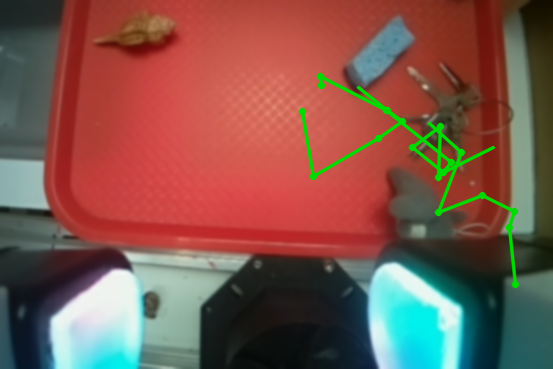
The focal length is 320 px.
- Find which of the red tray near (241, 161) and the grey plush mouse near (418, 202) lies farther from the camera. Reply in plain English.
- The red tray, I'd say.
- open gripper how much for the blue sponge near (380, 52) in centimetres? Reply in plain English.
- It's about 3.0 cm across.
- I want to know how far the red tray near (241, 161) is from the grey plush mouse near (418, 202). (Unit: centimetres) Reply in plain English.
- The distance is about 15.5 cm.
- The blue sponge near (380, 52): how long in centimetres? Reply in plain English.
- Approximately 7.5 cm.
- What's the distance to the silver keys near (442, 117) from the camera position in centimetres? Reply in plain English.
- I'd estimate 29.2 cm.
